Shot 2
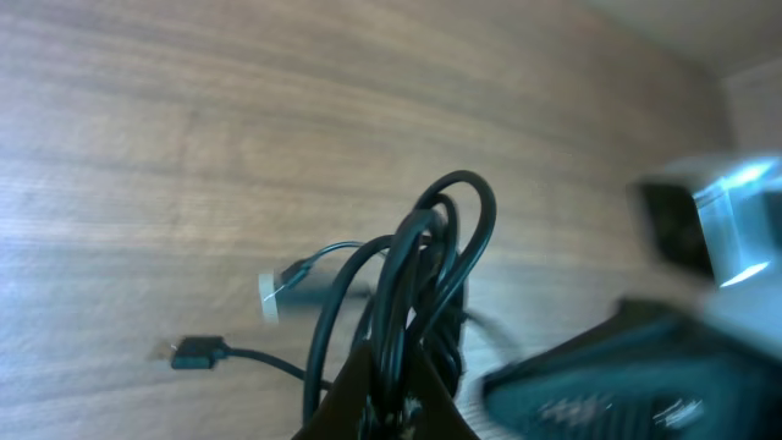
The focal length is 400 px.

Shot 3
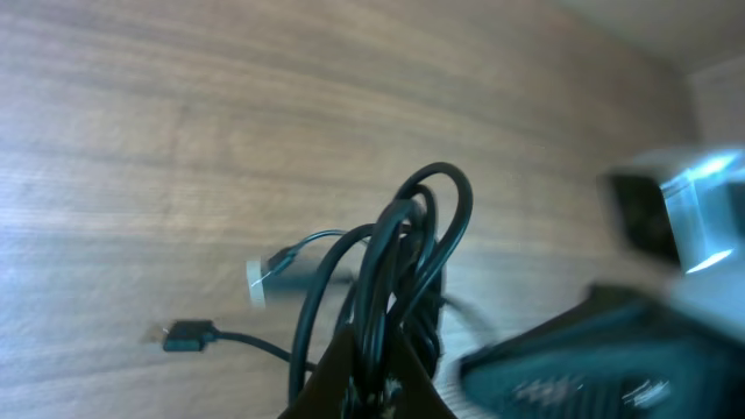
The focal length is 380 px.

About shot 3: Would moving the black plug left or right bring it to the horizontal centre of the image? right
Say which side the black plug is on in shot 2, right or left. left
